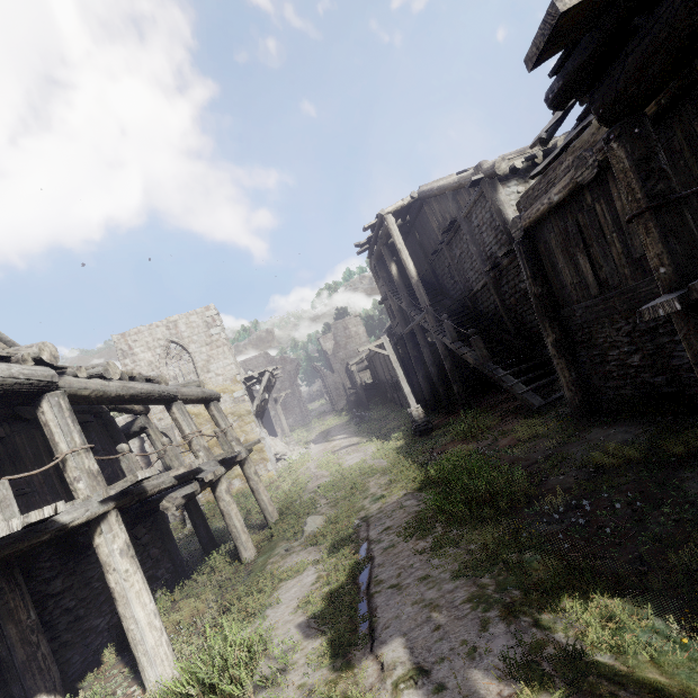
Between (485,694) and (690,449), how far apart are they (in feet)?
15.1

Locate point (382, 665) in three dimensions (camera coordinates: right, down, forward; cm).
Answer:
(32, 306, 346)

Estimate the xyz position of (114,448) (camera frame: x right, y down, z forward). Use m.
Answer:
(-6.44, 2.74, 9.97)

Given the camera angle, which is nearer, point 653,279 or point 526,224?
point 653,279

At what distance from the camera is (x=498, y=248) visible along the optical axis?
13.7 meters

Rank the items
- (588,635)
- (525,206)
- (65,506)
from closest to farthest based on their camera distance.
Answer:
(588,635) → (65,506) → (525,206)

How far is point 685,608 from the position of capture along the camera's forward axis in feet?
9.34

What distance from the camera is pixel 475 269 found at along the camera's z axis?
51.6ft

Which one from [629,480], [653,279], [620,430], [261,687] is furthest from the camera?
[620,430]

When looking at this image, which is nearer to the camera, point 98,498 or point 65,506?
point 65,506

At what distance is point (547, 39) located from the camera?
116 inches

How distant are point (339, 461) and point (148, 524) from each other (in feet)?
30.2

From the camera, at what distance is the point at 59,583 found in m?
6.84

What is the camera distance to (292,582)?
622 centimetres

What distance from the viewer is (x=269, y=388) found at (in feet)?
82.7

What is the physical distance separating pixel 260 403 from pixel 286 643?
65.2ft

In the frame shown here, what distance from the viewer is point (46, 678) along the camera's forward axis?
215 inches

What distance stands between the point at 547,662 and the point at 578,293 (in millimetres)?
7160

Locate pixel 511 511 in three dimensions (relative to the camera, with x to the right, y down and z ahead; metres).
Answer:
(2.52, 2.53, 5.55)

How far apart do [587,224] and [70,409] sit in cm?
987

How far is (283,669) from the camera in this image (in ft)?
13.1

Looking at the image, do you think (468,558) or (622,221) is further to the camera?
(622,221)

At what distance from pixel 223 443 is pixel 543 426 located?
901 centimetres
